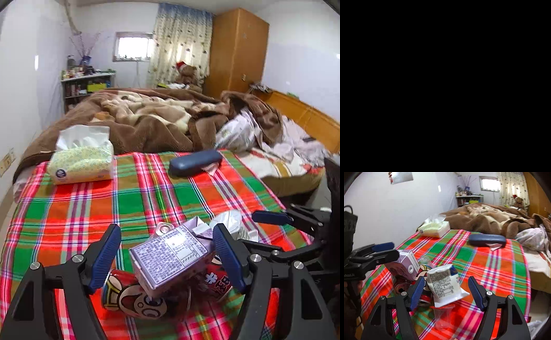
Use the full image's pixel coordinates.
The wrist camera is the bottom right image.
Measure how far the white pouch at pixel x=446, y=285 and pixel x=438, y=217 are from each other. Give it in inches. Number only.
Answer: 13.1
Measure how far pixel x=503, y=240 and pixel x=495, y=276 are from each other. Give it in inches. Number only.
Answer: 5.7
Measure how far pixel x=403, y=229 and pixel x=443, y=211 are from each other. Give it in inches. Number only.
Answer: 41.1
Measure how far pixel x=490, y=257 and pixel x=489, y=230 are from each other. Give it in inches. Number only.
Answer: 9.5
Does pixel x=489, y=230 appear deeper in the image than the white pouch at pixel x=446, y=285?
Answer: yep
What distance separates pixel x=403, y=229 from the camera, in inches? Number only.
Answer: 39.7
